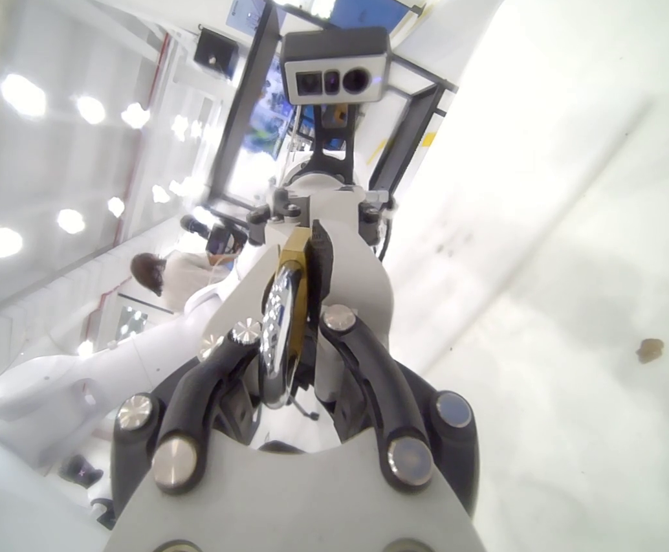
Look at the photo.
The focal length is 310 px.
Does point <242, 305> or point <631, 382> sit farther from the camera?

Point <631, 382>.

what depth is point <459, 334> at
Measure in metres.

~0.313 meters.

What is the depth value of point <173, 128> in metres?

~4.726 meters.

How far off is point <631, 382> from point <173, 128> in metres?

~5.900 meters.

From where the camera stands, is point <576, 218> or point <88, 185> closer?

Point <576, 218>.

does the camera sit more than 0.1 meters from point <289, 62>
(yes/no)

Yes.

